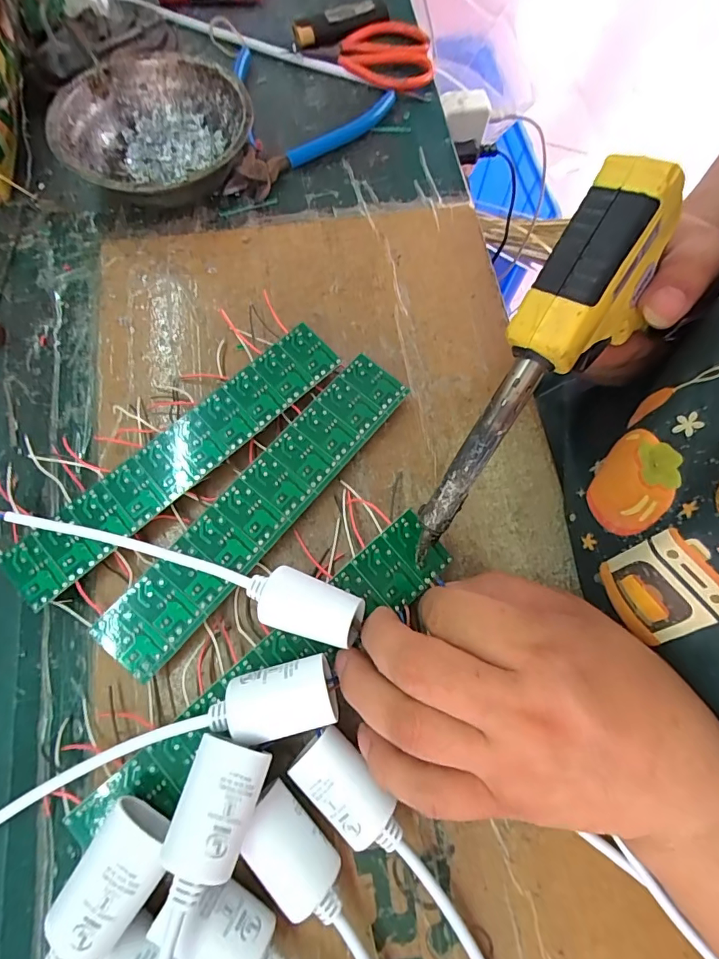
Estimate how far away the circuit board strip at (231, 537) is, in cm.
24.9
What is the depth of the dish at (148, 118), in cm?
31.2
